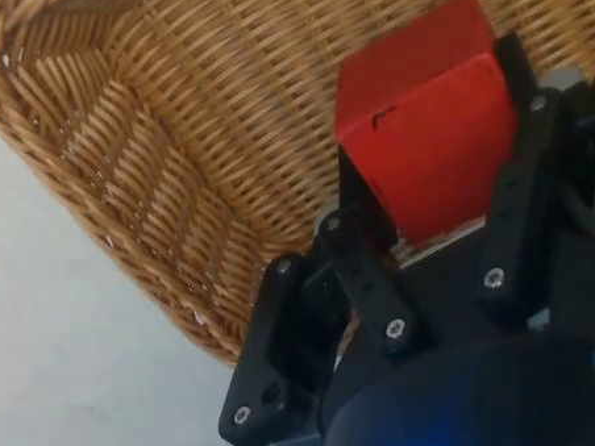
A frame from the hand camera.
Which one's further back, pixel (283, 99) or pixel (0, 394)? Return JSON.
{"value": "pixel (0, 394)"}
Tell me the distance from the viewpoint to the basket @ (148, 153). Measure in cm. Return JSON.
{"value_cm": 33.7}
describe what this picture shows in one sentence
A black robotic gripper holds a red block over a woven wicker basket that sits on a pale surface.
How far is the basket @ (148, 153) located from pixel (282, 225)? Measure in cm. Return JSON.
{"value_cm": 7.2}
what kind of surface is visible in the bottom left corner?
plain, pale white-grey surface
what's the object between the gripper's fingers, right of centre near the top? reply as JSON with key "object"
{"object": "red block"}
